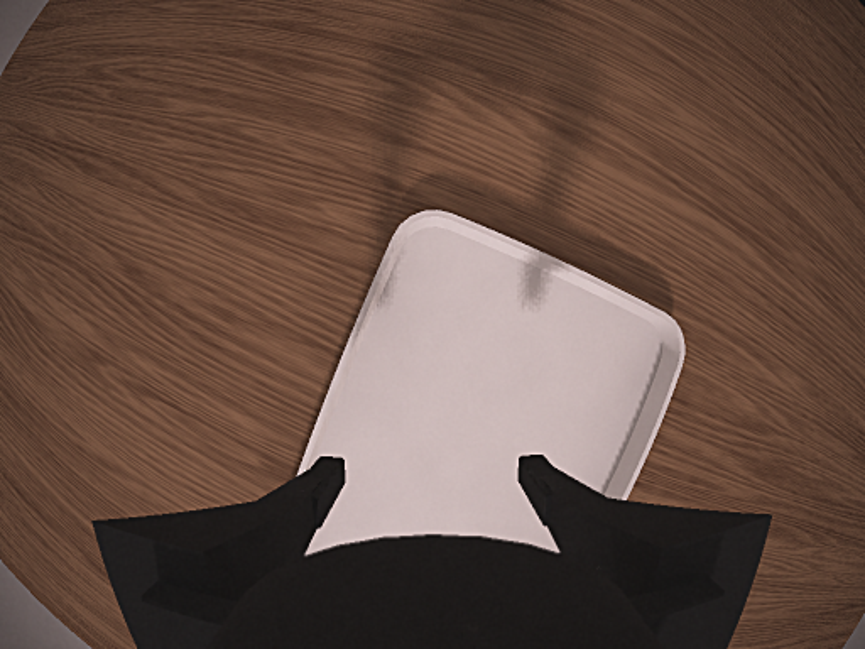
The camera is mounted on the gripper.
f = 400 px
forward reach from fingertips to the tray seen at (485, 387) - 55 mm
the tray lateral displacement from the jaws - Right by 26 mm
point (646, 2) vs point (659, 409) nearest fingers - Point (659, 409)
